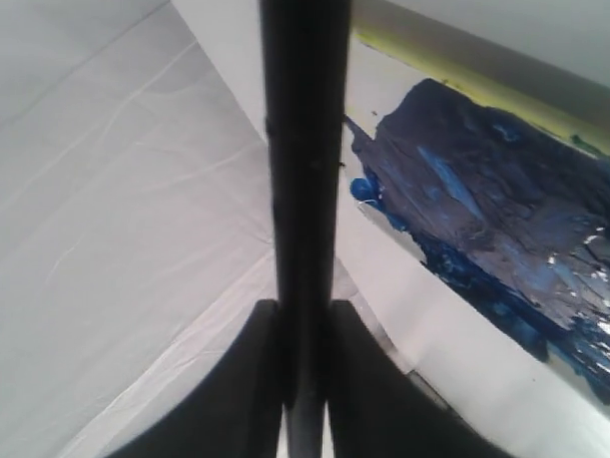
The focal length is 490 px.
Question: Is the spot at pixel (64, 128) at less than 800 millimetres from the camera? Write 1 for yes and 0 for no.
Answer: 1

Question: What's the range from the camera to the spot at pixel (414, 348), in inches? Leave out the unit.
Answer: 31.8

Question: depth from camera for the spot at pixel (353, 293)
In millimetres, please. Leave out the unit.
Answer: 954

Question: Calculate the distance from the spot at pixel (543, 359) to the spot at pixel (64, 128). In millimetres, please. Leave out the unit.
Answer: 476

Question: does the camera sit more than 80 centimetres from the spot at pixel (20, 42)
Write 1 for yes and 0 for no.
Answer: 0

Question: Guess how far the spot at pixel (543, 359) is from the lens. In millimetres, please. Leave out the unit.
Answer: 278

